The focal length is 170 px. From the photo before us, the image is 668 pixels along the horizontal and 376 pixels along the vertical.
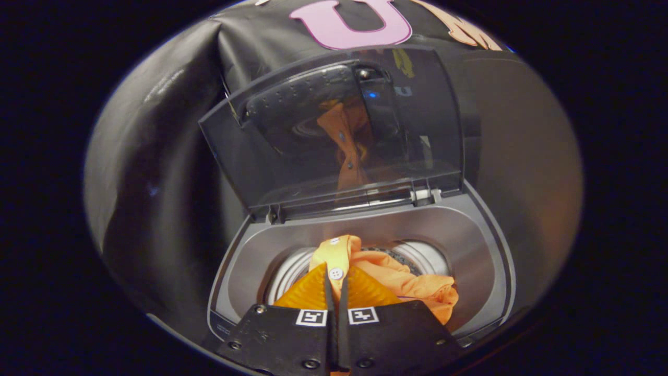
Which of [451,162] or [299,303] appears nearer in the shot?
[299,303]

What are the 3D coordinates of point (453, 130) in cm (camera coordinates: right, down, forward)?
(13.4, -8.5, 15.1)

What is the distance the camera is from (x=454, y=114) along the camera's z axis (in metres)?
0.139

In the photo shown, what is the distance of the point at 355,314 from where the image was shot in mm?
61

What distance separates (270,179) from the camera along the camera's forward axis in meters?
0.249

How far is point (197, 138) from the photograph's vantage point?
0.255 metres

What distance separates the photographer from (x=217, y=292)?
0.520 ft

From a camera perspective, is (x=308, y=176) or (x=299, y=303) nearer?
(x=299, y=303)

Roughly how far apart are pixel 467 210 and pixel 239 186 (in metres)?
0.341

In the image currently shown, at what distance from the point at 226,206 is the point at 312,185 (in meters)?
0.244

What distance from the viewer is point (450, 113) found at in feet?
0.458

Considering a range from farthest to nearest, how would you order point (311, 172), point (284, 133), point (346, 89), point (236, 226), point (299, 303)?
1. point (236, 226)
2. point (311, 172)
3. point (284, 133)
4. point (346, 89)
5. point (299, 303)

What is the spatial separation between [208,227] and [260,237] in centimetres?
18.5

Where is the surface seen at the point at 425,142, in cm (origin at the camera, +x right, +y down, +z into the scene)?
(10.2, -7.0, 17.3)

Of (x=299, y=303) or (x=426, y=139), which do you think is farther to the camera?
(x=426, y=139)

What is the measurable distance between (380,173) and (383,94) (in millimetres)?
112

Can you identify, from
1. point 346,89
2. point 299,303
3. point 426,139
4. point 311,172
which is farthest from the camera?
point 311,172

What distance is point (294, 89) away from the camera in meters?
0.148

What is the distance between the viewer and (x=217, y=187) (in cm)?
31.8

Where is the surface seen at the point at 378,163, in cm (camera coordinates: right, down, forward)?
(5.0, -4.5, 20.8)

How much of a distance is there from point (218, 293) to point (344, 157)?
286mm

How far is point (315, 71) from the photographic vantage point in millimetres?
131

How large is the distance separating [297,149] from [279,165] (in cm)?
4.2
